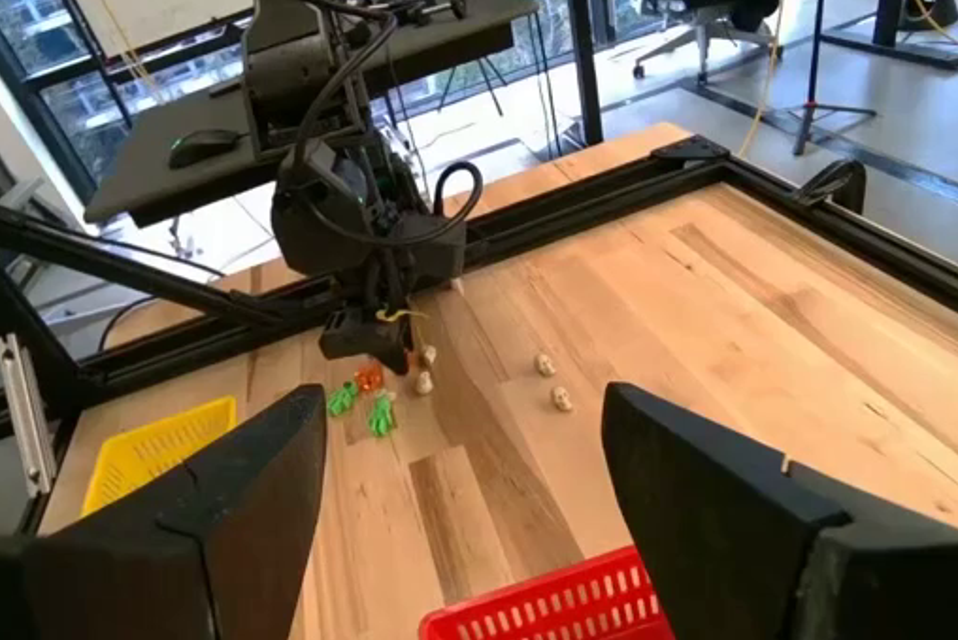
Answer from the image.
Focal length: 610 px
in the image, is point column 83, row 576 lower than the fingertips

yes

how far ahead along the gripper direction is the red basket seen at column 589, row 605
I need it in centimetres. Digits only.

13.6

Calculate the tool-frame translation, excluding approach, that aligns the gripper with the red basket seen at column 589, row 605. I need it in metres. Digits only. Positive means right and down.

(0.076, 0.192)

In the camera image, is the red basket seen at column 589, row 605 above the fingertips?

no

